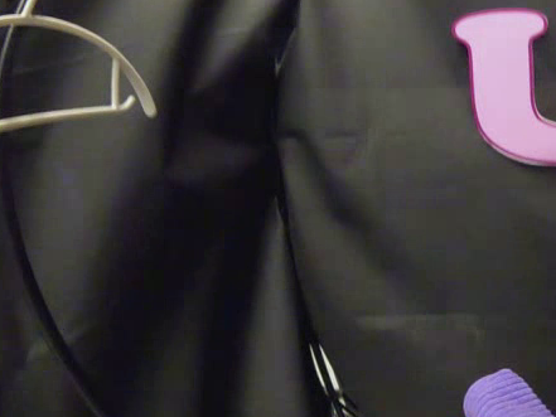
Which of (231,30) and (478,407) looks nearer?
(478,407)

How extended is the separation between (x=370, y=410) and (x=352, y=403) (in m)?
0.046

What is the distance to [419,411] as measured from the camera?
2.110 feet

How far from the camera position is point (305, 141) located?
70.7cm

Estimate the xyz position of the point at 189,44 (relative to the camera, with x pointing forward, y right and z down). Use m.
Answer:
(0.566, -0.164, -0.269)

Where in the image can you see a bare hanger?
(46, 76)

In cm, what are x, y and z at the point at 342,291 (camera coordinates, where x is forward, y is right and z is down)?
(67.9, 10.7, 16.1)

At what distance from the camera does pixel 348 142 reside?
660 millimetres

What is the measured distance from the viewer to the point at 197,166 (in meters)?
0.601

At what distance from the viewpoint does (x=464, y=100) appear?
54.3 cm

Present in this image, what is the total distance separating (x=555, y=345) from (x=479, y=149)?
1.242 ft

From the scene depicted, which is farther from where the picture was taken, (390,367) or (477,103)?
(390,367)

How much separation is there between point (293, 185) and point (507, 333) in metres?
0.463

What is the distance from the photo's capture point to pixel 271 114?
0.711 metres

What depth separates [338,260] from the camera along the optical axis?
0.682 metres

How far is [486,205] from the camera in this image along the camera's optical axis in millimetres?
531

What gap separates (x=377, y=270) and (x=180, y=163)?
370 millimetres

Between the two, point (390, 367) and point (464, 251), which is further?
point (390, 367)
